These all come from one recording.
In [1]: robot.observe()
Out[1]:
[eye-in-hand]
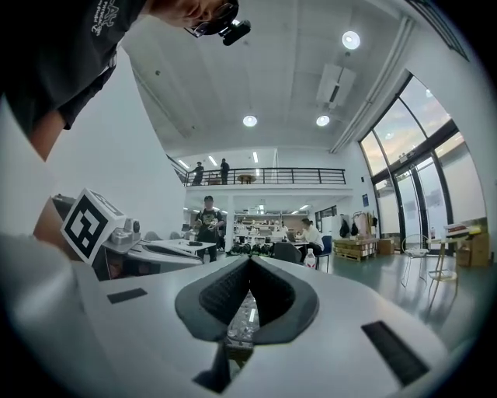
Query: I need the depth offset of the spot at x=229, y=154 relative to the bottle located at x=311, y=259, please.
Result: The spot at x=229, y=154 sits 4.98m further back.
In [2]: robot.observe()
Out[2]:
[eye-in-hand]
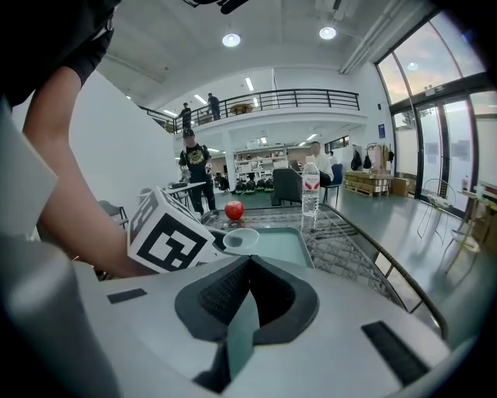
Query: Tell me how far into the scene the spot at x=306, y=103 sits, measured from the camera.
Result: Around 3.15m.
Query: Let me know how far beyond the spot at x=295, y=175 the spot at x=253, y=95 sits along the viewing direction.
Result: 2.15m farther.
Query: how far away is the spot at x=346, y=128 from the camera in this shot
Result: The depth is 3.53m.
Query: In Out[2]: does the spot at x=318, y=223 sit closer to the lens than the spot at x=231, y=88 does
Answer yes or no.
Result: yes
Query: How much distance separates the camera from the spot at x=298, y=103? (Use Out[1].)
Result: It's 3.52m away.
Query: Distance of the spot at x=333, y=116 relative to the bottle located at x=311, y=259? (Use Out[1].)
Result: Approximately 5.43m.
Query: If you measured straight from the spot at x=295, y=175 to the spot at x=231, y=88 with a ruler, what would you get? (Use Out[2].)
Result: Roughly 5.01m.
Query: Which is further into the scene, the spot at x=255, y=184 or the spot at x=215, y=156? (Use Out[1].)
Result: The spot at x=215, y=156 is the more distant one.
